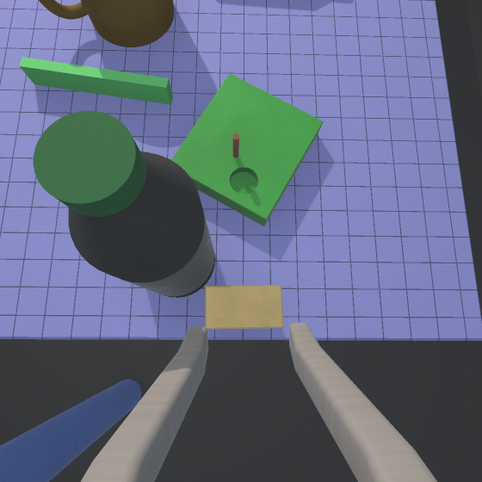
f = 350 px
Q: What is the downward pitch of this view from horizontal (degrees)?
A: 77
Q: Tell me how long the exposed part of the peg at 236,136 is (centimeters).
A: 2.9
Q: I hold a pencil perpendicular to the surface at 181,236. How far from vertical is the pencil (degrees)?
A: 65
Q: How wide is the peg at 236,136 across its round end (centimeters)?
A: 0.5
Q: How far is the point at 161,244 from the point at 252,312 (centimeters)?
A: 7.7
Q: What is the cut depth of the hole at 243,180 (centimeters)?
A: 0.9
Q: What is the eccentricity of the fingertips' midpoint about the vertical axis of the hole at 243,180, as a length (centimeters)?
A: 11.5
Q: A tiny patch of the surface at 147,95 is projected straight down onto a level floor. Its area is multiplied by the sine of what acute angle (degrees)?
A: 0
